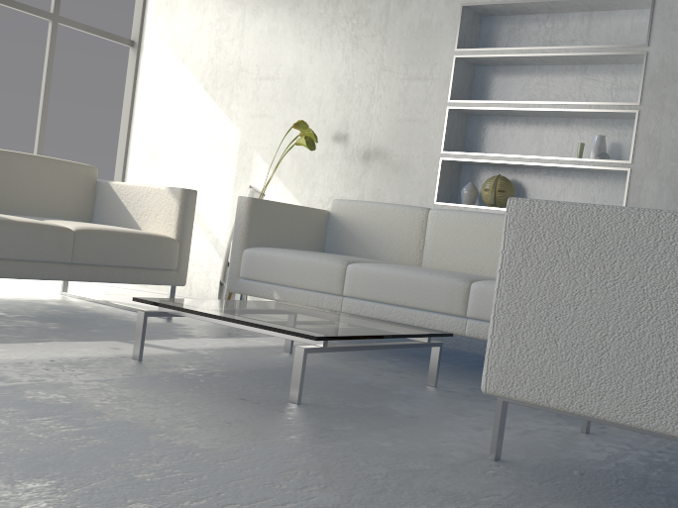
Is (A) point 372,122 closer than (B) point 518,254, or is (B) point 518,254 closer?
(B) point 518,254

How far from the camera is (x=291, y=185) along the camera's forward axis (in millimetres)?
4873

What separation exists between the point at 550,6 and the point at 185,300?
7.82 feet

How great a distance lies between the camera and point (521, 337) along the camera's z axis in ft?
6.22

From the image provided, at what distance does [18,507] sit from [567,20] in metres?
3.66

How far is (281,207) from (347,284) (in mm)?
693

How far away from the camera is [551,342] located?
6.09ft

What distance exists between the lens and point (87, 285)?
507 cm

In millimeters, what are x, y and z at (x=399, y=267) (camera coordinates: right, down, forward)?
(241, 55, 3489)

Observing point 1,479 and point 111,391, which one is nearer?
point 1,479

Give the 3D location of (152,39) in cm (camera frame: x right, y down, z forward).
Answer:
(-119, -137, 560)

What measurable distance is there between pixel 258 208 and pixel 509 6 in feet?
5.14

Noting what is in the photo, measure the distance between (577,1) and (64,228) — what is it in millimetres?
2480

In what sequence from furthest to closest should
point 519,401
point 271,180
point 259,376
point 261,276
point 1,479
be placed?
point 271,180, point 261,276, point 259,376, point 519,401, point 1,479

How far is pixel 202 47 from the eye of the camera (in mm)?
5336

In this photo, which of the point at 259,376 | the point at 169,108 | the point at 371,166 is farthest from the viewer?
the point at 169,108

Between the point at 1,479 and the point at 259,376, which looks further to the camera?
the point at 259,376

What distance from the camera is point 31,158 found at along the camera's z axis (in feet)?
12.9

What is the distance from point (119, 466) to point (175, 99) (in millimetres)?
4156

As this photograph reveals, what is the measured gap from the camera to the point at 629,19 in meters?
4.06

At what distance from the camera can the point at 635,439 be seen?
2490 millimetres

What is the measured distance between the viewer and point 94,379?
91.3 inches

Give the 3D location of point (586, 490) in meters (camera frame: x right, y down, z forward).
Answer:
(0.52, 0.49, 1.83)
